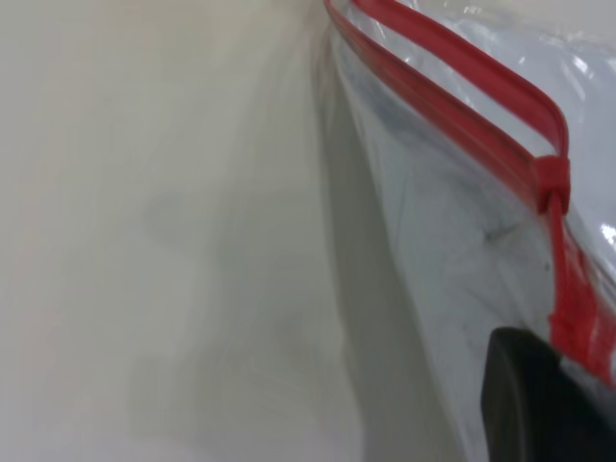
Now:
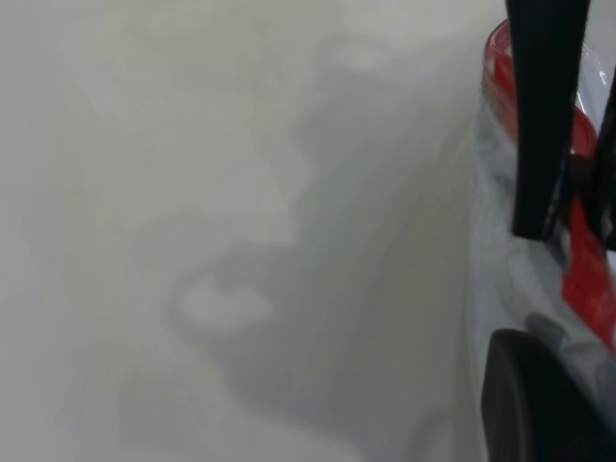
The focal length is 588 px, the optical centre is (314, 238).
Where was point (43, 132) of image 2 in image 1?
out of view
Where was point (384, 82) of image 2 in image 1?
out of view
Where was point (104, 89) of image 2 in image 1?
out of view
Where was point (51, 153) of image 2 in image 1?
out of view
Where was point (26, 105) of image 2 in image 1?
out of view
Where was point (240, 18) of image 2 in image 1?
out of view
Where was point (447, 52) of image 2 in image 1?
out of view
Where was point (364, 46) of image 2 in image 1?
out of view
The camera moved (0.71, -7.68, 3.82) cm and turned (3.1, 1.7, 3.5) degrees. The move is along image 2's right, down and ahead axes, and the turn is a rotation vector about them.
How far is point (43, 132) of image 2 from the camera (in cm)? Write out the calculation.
In image 1: out of view, so can't triangulate
Estimated depth ≈ 33.3 cm
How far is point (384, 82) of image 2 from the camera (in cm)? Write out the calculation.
In image 1: out of view, so can't triangulate
Estimated depth ≈ 36.4 cm
